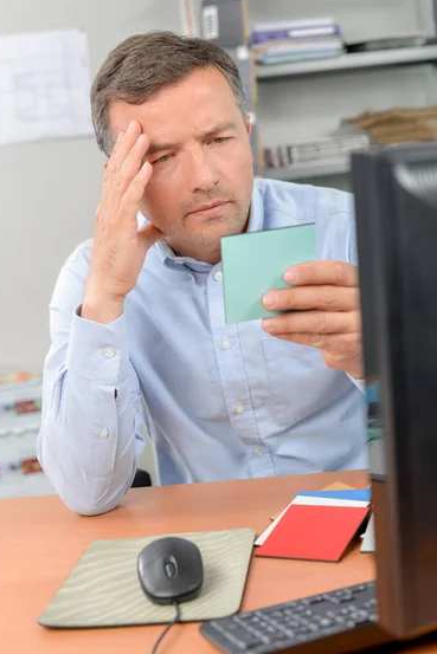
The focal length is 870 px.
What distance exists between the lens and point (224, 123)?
1.36m

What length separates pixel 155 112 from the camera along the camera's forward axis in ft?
4.41

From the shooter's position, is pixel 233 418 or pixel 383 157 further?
pixel 233 418

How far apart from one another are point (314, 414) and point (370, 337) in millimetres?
895

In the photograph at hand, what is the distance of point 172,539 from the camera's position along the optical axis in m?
0.92

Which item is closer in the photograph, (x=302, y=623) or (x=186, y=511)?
(x=302, y=623)

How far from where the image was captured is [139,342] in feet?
4.90

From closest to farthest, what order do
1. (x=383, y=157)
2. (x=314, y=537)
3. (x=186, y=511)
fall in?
(x=383, y=157) < (x=314, y=537) < (x=186, y=511)

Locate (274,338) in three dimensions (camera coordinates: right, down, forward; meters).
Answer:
(0.09, 0.02, 1.44)

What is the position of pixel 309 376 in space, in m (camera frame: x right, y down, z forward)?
(0.15, 0.08, 1.43)

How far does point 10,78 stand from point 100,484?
2.27 meters

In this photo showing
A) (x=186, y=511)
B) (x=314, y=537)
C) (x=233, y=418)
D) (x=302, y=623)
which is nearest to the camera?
(x=302, y=623)

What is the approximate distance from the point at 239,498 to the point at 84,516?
229 millimetres

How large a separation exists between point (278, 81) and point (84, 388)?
2087 millimetres

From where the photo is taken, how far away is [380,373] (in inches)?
22.3

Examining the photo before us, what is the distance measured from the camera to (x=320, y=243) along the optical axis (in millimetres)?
1536

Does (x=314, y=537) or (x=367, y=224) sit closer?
(x=367, y=224)

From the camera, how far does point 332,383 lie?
144 centimetres

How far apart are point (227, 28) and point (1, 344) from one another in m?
1.41

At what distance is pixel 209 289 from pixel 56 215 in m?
1.85

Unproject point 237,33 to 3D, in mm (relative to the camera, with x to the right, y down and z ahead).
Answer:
(58, -902, 2663)

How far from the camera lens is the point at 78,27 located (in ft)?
10.2

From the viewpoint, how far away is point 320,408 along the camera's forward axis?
1452 mm
